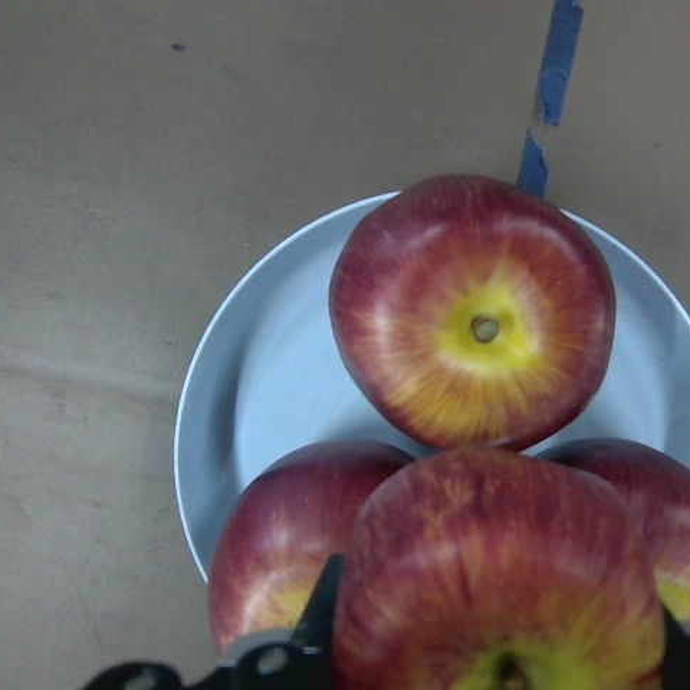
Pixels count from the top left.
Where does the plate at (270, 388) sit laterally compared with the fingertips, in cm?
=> Left by 6.8 centimetres
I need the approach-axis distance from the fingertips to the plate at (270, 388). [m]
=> 0.080 metres
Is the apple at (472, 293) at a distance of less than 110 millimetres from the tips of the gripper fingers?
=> Yes
